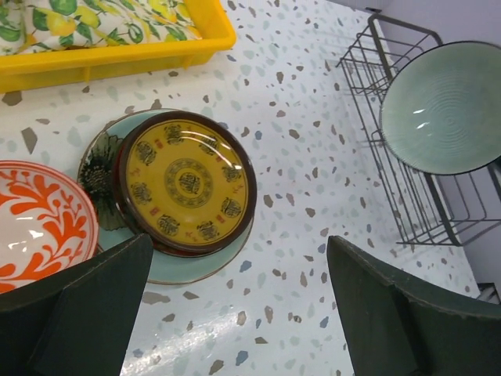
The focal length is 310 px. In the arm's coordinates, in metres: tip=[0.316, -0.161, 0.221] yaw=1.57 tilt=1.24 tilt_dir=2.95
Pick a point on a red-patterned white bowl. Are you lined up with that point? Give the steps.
Red-patterned white bowl: at (39, 224)
Spot straight below the gripper: (144, 272)
Error right in the picture ≈ -0.099 m
Error up in the picture ≈ 0.035 m
Picture right, in the arm's axes = (cos(yaw), sin(yaw)) = (cos(1.57), sin(1.57)) = (0.001, 1.000)
Picture up, in the arm's axes = (-sin(yaw), cos(yaw)) = (-1.000, 0.001)
Move = error right × picture right + error up × picture up = -0.099 × (0.001, 1.000) + 0.035 × (-1.000, 0.001) = (-0.035, -0.099) m
Target = tip + move = (0.316, -0.161) + (-0.035, -0.099) = (0.281, -0.260) m
Length of the move = √((-0.035)² + (-0.099)²) = 0.105 m
Lined up (within 0.02 m)? 0.105 ≥ 0.02, so no
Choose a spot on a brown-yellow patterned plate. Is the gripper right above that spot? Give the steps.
Brown-yellow patterned plate: at (188, 183)
Spot straight below the gripper: (144, 272)
Error right in the picture ≈ 0.024 m
Error up in the picture ≈ 0.090 m
Picture right, in the arm's axes = (cos(yaw), sin(yaw)) = (cos(1.57), sin(1.57)) = (0.001, 1.000)
Picture up, in the arm's axes = (-sin(yaw), cos(yaw)) = (-1.000, 0.001)
Move = error right × picture right + error up × picture up = 0.024 × (0.001, 1.000) + 0.090 × (-1.000, 0.001) = (-0.090, 0.024) m
Target = tip + move = (0.316, -0.161) + (-0.090, 0.024) = (0.226, -0.137) m
Length of the move = √((-0.090)² + 0.024²) = 0.093 m
Lined up (within 0.02 m)? 0.093 ≥ 0.02, so no
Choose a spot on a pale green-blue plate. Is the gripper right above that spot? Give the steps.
Pale green-blue plate: at (177, 269)
Spot straight below the gripper: (144, 272)
Error right in the picture ≈ 0.027 m
Error up in the picture ≈ 0.003 m
Picture right, in the arm's axes = (cos(yaw), sin(yaw)) = (cos(1.57), sin(1.57)) = (0.001, 1.000)
Picture up, in the arm's axes = (-sin(yaw), cos(yaw)) = (-1.000, 0.001)
Move = error right × picture right + error up × picture up = 0.027 × (0.001, 1.000) + 0.003 × (-1.000, 0.001) = (-0.003, 0.027) m
Target = tip + move = (0.316, -0.161) + (-0.003, 0.027) = (0.313, -0.134) m
Length of the move = √((-0.003)² + 0.027²) = 0.027 m
Lined up (within 0.02 m)? 0.027 ≥ 0.02, so no
